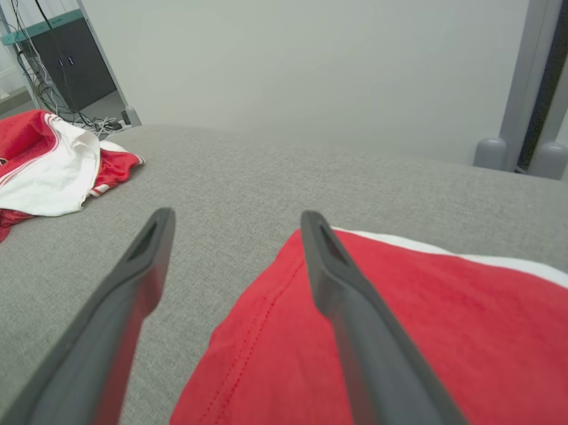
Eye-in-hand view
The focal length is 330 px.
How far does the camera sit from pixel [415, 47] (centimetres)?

50.5

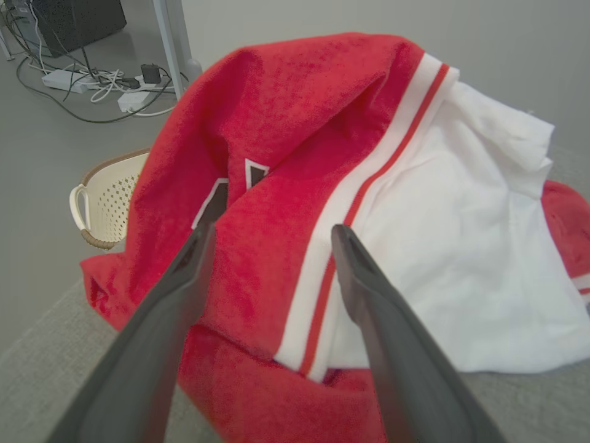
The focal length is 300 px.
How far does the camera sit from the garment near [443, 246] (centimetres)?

13.1

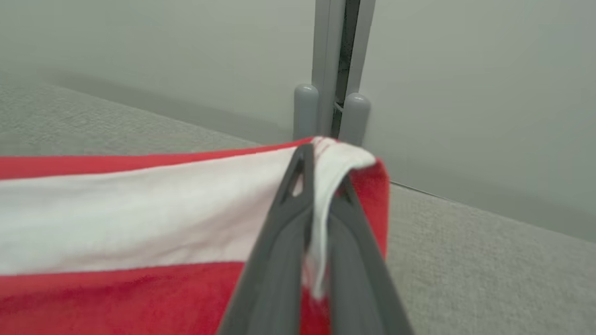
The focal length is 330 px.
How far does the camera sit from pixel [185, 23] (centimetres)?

45.8

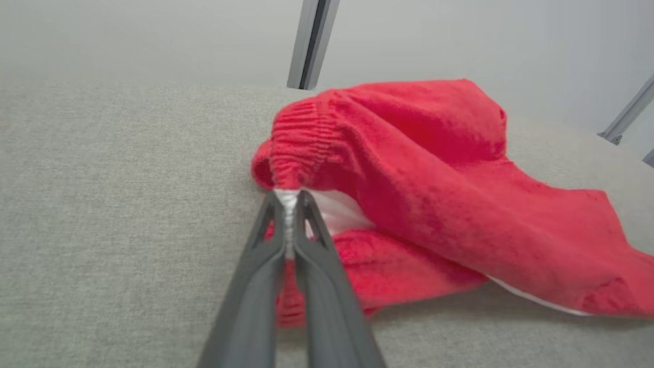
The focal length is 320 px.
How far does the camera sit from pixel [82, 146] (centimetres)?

19.8

